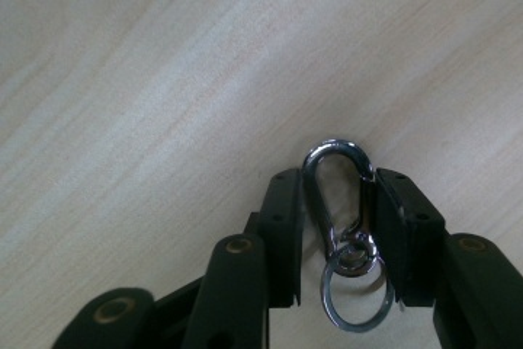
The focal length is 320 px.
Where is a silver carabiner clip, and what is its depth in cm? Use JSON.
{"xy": [353, 259], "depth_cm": 9.7}
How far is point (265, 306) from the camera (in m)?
0.054
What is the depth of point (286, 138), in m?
0.105
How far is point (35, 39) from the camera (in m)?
0.091
